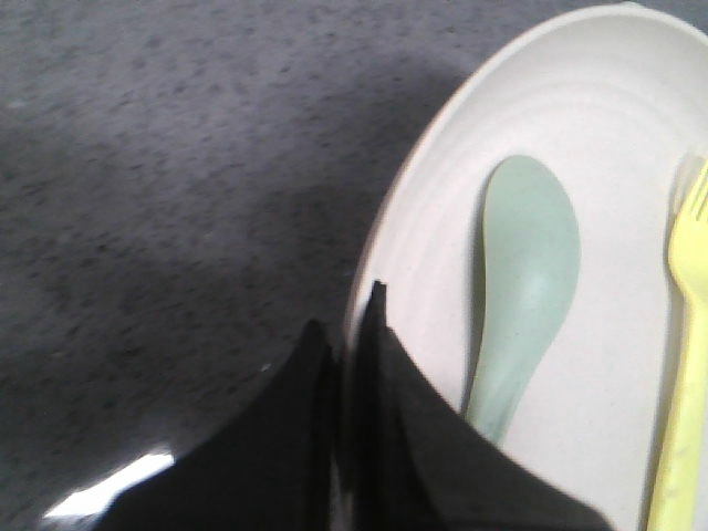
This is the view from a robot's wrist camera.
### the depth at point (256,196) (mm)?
212 mm from the camera.

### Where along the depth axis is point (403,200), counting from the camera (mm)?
140 mm, roughly.

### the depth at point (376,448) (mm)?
That's 82 mm.

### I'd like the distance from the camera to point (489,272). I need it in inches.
Depth: 6.7 in.

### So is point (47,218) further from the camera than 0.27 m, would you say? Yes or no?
No.

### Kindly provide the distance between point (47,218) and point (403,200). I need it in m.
0.116 m

